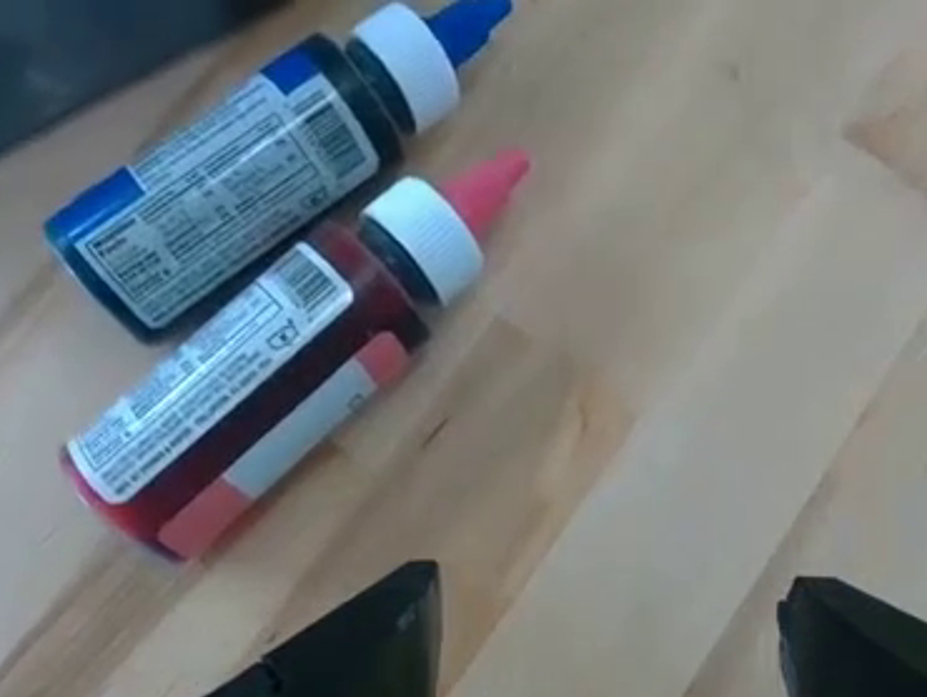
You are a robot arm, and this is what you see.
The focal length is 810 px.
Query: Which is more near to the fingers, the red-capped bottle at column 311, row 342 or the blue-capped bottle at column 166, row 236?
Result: red-capped bottle
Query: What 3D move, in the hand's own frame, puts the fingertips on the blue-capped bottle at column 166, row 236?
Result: left by 0.090 m, up by 0.041 m, forward by 0.080 m
